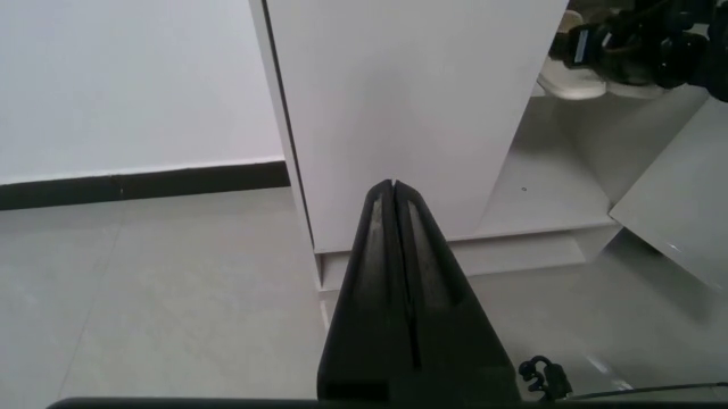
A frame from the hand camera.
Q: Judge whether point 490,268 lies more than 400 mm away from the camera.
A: Yep
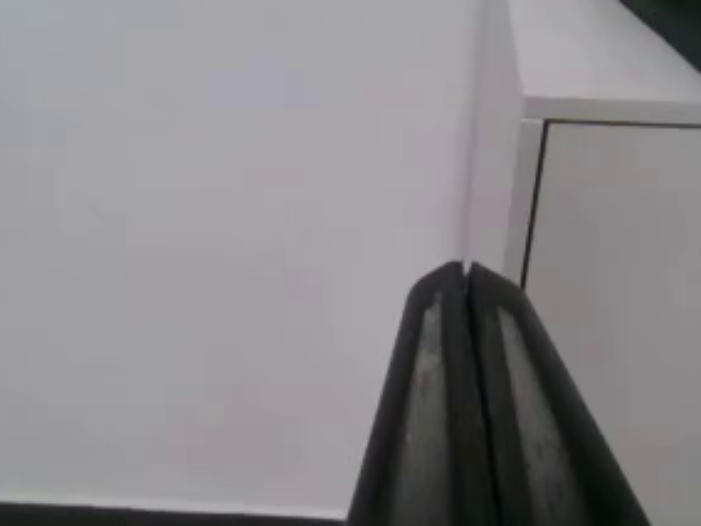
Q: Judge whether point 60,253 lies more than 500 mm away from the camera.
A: Yep
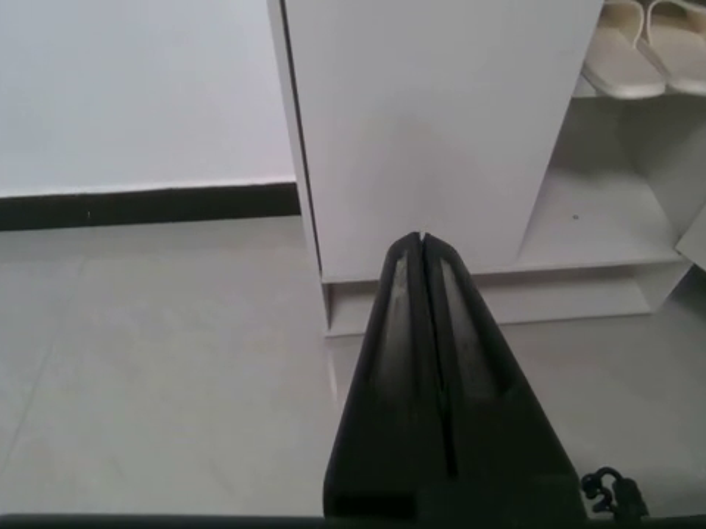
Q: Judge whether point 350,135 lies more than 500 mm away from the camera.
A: Nope
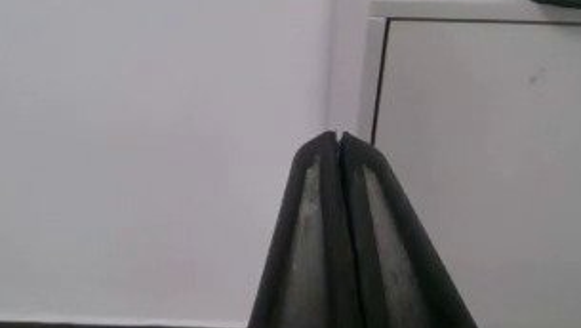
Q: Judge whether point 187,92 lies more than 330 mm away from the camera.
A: Yep
